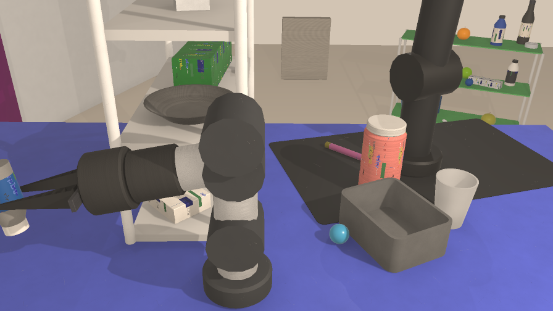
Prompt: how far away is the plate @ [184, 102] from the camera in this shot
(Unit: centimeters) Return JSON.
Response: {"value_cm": 82.9}

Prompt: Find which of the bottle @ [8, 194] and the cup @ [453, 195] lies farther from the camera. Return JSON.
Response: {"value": "cup"}

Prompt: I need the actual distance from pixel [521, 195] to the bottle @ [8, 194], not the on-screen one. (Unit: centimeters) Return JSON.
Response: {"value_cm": 86.8}

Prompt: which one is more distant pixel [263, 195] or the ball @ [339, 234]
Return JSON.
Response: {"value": "pixel [263, 195]"}

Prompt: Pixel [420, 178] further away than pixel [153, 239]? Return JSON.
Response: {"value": true}

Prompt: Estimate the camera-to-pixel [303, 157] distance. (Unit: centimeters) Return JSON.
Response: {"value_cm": 104.2}

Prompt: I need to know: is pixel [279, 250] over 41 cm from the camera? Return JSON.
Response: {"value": true}

